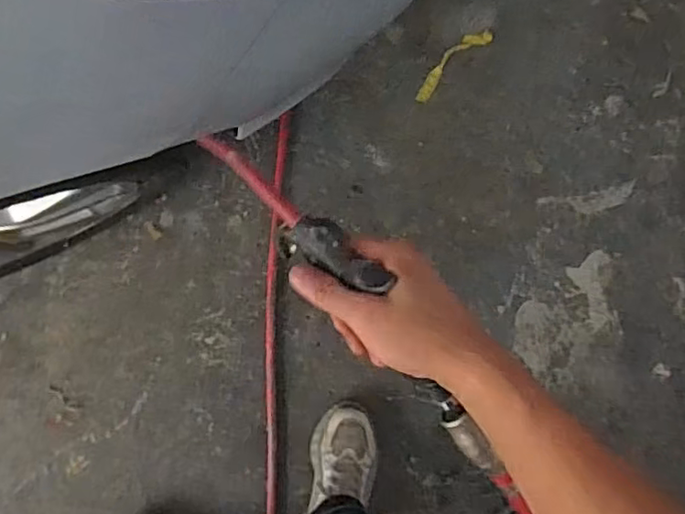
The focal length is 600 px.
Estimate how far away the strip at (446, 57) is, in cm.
109.5
